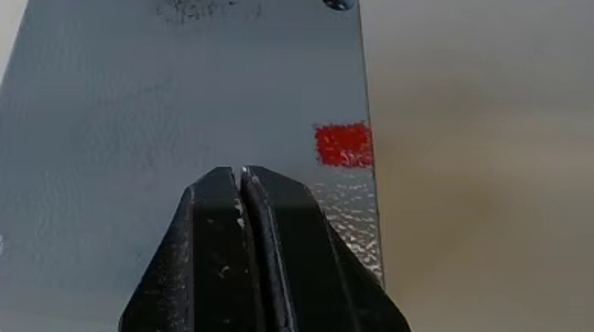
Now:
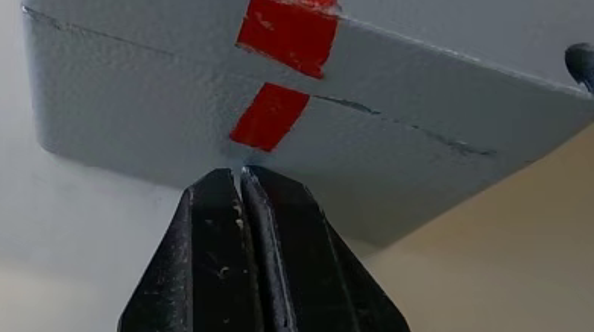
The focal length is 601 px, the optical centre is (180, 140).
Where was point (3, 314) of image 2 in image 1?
out of view
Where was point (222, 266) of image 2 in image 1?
on the gripper
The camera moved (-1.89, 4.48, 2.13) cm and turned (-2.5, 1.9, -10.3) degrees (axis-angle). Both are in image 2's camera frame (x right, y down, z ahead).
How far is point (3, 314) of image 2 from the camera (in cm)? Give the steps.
Same point in image 1: out of view, so can't triangulate
Estimated depth ≈ 9.9 cm
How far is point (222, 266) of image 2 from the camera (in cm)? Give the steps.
Same point in image 1: it moves with the camera, so can't triangulate
Estimated depth ≈ 7.2 cm
